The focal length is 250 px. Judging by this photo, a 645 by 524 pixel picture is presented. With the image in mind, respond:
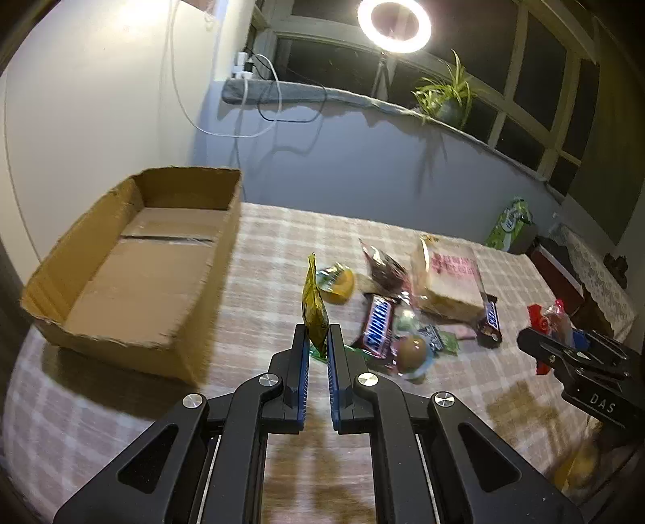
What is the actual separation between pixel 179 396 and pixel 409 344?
18.4 centimetres

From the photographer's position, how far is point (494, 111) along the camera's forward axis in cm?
113.8

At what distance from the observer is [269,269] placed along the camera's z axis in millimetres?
259

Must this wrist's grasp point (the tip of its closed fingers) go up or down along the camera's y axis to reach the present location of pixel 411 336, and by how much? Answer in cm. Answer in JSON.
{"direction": "down", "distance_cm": 2.5}

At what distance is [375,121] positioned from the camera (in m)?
0.626

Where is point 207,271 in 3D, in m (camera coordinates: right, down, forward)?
(-0.072, 0.002, 0.151)

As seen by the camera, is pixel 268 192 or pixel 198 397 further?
pixel 268 192

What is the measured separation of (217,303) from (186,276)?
0.048 metres

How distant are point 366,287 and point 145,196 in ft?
1.086

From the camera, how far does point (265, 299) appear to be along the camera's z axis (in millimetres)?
228

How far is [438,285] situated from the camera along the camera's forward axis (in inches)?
9.62

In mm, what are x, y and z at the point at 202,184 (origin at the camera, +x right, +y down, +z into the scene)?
(-156, -114, 299)

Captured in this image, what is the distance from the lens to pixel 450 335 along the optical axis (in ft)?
0.739

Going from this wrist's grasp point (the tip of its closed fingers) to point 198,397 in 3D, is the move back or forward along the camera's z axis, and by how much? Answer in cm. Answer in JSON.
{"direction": "back", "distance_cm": 6.8}

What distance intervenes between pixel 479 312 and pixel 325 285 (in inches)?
7.01

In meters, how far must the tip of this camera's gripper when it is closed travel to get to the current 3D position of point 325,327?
0.014

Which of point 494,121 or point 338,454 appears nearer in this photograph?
point 338,454

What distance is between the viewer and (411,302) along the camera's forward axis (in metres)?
0.246

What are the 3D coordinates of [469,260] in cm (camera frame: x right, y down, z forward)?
(19.2, -0.9, 27.4)

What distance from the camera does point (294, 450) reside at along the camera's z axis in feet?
0.424

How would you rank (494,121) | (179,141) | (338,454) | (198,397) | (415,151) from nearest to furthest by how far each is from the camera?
1. (198,397)
2. (338,454)
3. (179,141)
4. (415,151)
5. (494,121)

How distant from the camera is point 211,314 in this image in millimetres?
183

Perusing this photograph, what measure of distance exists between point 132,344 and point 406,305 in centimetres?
23.7

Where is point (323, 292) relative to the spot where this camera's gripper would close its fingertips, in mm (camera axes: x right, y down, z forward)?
(5, -11, 113)

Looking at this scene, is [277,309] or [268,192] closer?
[277,309]

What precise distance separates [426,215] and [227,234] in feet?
2.612

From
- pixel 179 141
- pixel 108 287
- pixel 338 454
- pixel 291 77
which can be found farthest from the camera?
pixel 291 77
